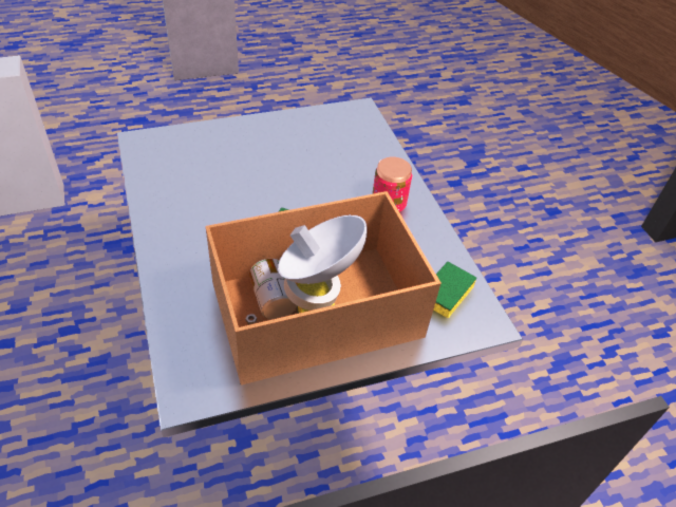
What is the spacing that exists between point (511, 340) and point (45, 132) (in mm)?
2234

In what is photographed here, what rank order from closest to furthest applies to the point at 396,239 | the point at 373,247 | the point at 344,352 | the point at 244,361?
the point at 244,361
the point at 344,352
the point at 396,239
the point at 373,247

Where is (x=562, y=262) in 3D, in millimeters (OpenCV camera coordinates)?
(979, 39, 2757)

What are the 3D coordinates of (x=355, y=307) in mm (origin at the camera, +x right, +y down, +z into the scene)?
(31, 96, 1111)

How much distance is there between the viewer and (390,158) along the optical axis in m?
1.48

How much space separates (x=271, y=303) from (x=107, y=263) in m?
1.60

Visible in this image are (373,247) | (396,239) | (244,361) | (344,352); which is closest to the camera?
(244,361)

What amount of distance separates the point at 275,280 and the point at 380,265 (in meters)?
0.26

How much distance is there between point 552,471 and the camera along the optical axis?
3.253 ft

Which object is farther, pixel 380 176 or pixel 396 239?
pixel 380 176

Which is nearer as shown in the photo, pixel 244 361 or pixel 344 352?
pixel 244 361

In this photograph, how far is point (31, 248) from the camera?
2616 mm

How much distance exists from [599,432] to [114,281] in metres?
2.06

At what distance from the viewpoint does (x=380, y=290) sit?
1342 mm

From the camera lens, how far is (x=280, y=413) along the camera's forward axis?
7.139 feet

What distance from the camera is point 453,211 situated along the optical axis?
293.6 cm

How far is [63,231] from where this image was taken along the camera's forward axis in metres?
2.69

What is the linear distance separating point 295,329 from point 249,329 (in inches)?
3.38

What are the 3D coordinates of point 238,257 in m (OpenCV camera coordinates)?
(-0.206, 0.008, 1.291)

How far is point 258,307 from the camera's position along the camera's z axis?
1290 millimetres

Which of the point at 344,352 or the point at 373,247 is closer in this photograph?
the point at 344,352

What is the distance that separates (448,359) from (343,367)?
210 millimetres

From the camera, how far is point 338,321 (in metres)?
1.12
